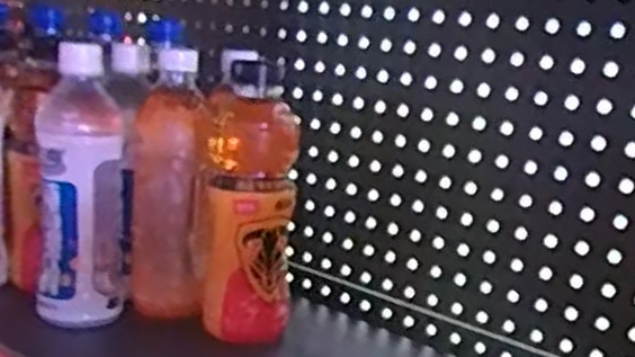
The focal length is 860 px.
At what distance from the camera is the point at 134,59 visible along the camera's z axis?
727 millimetres

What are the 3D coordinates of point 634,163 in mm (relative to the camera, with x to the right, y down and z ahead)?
(93, -4, 248)

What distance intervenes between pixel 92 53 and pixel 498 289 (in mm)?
466

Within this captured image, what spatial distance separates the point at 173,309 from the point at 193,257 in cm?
5.0

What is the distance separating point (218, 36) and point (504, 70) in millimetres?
598

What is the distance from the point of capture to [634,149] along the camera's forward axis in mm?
248

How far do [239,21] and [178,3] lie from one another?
0.339 feet

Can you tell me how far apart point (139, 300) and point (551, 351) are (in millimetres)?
500

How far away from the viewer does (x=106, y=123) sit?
2.231 ft

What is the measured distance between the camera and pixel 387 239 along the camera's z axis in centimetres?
31.4

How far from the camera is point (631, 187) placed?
249 millimetres

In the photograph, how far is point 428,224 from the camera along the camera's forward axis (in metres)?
0.304

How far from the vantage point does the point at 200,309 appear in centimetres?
69.2

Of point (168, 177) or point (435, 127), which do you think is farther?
point (168, 177)

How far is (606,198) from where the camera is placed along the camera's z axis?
25.4cm

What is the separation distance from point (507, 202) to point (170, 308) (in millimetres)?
477

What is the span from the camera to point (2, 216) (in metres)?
0.743

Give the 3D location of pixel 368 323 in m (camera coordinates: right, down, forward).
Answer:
(0.046, 0.129, 0.750)

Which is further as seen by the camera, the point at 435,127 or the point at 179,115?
the point at 179,115

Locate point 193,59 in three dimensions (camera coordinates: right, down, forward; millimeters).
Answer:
(-97, -92, 695)
